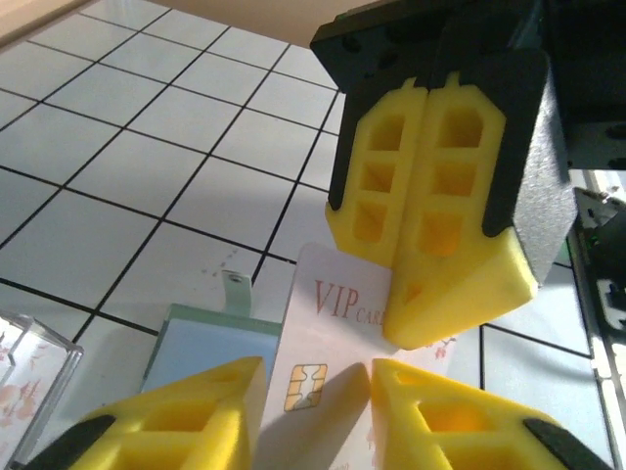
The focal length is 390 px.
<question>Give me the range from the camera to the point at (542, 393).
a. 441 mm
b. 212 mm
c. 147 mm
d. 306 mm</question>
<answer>d</answer>
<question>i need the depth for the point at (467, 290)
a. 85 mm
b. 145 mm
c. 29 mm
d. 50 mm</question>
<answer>a</answer>
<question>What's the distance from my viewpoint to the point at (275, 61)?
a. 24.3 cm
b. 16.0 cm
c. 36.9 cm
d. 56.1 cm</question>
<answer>d</answer>
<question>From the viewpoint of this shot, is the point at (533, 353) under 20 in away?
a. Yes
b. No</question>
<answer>a</answer>
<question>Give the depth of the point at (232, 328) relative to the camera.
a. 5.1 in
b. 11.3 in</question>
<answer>b</answer>
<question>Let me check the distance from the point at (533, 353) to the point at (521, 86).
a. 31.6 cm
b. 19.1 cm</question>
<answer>a</answer>
